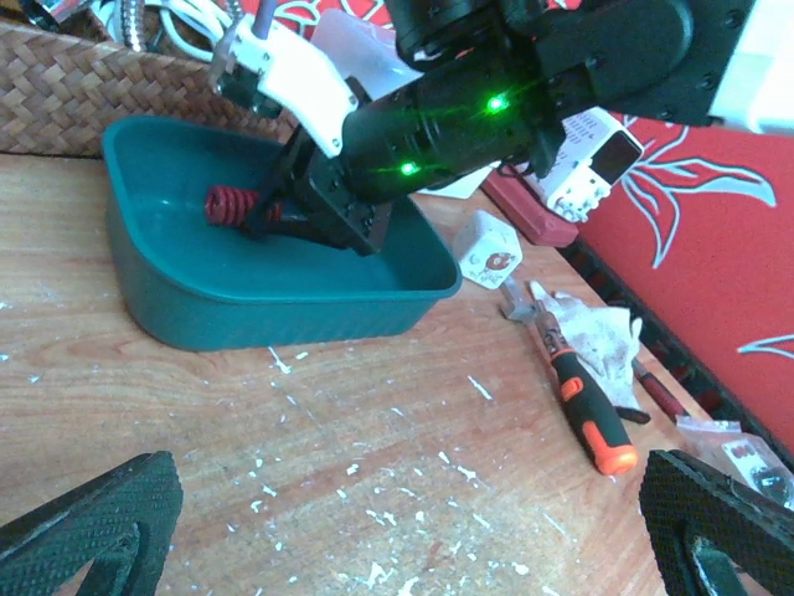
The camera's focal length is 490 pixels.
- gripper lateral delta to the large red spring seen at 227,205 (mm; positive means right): -136
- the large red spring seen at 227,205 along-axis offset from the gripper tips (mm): 282
